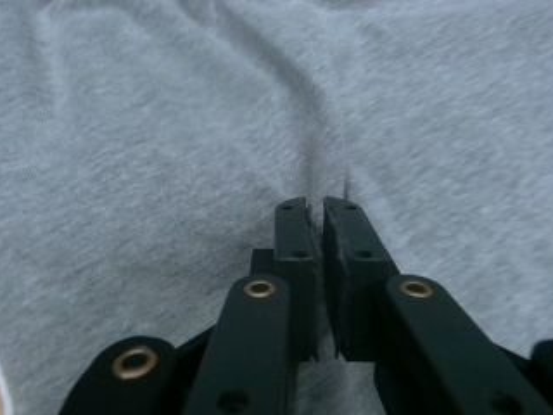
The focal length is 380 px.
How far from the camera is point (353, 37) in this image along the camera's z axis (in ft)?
0.484

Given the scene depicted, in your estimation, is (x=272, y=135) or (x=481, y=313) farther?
(x=272, y=135)

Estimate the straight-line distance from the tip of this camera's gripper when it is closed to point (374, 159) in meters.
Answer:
0.030

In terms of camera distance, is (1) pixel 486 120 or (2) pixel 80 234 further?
(1) pixel 486 120

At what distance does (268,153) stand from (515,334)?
8.2 cm

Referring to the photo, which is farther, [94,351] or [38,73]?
[38,73]

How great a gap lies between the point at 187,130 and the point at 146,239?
39mm

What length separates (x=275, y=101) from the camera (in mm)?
127

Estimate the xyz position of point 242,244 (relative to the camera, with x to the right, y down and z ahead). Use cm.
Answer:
(-0.9, 1.0, 10.2)

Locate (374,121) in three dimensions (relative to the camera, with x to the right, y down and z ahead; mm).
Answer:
(33, -29, 125)

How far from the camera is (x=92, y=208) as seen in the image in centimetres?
10.4

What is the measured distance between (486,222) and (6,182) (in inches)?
5.44

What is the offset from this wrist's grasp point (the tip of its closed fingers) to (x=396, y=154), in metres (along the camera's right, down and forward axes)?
(0.027, -0.023, 0.006)

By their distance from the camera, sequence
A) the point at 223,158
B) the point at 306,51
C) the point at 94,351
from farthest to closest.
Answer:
the point at 306,51 → the point at 223,158 → the point at 94,351

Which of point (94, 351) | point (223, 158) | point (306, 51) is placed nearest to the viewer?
point (94, 351)

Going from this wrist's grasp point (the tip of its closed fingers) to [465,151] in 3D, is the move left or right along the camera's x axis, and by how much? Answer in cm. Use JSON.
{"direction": "right", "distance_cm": 5.0}

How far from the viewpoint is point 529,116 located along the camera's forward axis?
130 millimetres

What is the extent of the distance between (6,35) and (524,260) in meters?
0.191

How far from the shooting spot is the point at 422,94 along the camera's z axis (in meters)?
0.133

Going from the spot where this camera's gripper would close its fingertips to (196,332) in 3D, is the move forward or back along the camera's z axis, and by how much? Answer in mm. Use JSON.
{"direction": "back", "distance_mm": 20}

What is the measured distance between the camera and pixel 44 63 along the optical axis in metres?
0.133

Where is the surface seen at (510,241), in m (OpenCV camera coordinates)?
(0.065, 0.009, 0.103)

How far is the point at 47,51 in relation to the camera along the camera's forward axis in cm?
13.6

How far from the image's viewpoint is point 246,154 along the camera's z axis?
11.5 centimetres

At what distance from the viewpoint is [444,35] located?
0.484 ft

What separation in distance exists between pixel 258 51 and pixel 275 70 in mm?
11
